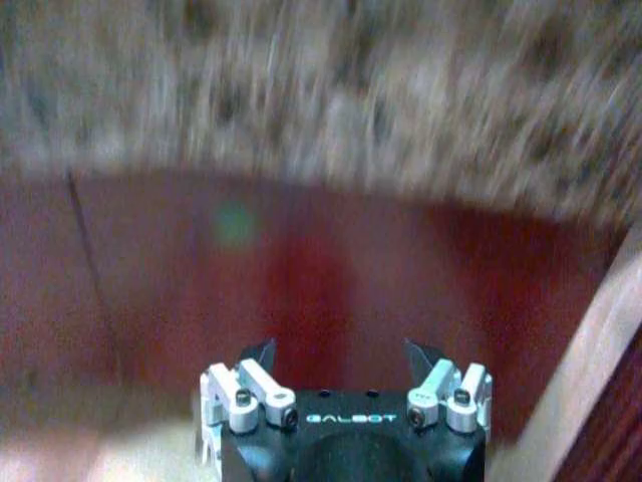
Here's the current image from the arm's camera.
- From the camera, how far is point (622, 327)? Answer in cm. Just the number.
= 43.1
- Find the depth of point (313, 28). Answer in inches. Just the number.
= 12.6
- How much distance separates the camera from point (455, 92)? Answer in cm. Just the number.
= 33.8
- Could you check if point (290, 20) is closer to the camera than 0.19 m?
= no
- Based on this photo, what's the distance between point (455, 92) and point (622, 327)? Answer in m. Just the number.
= 0.338
